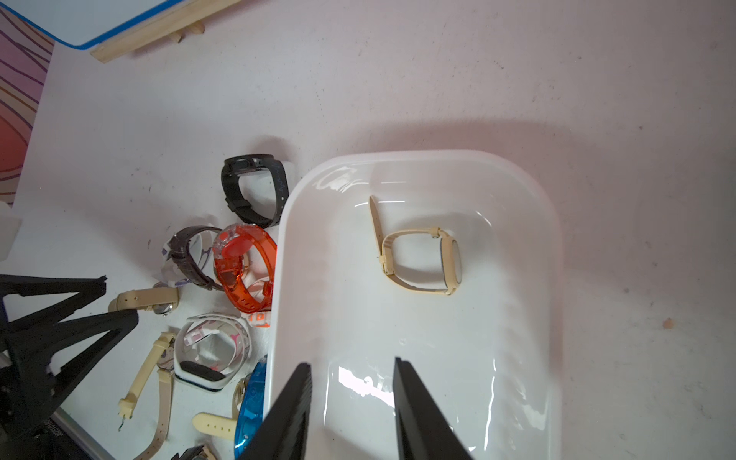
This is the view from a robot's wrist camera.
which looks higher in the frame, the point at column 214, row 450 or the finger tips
the finger tips

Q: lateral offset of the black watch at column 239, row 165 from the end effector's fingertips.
0.106 m to the left

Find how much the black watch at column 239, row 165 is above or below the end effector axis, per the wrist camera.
0.033 m up

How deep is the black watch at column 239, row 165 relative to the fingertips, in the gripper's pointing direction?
approximately 0.166 m

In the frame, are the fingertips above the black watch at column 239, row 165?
no

